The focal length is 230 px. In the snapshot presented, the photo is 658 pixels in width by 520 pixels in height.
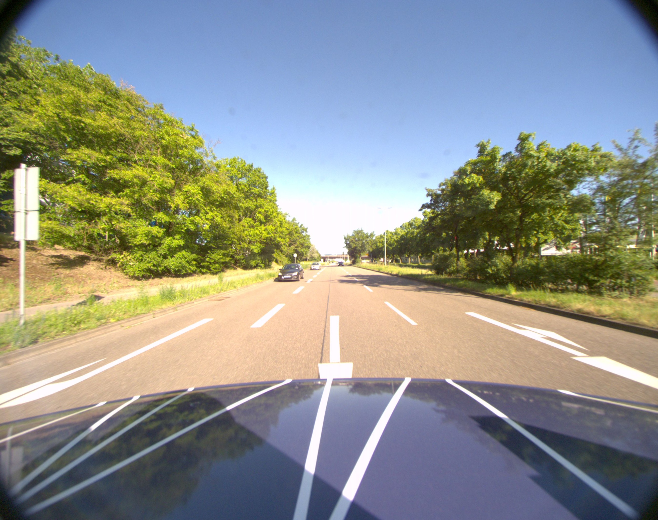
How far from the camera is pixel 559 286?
28.5ft

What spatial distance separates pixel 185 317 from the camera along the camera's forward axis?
7477 mm

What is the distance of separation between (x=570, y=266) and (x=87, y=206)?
63.1 feet

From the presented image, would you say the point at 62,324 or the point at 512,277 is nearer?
the point at 62,324

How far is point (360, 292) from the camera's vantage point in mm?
11332

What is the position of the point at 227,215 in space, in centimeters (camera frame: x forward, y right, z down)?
(2072, -924, -417)

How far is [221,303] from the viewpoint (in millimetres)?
10037

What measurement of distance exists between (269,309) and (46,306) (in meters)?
7.39

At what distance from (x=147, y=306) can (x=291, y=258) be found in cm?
5598

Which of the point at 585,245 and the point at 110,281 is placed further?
the point at 110,281

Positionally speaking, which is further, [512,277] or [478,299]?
[512,277]

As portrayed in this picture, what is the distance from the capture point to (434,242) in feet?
167

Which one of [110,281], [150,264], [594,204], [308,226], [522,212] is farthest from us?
[308,226]

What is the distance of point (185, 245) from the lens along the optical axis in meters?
16.0

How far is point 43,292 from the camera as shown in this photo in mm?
8680

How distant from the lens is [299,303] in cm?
947

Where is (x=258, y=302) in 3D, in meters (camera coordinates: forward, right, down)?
(9.74, -3.01, 1.69)

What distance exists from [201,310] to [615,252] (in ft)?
45.4

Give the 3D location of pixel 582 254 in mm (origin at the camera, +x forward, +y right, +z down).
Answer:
(7696, 8392, -264)

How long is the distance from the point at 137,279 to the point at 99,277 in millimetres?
1750

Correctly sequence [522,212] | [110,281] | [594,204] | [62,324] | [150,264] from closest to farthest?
[62,324]
[594,204]
[522,212]
[110,281]
[150,264]

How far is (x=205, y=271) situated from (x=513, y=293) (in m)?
20.2

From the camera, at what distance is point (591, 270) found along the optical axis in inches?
306
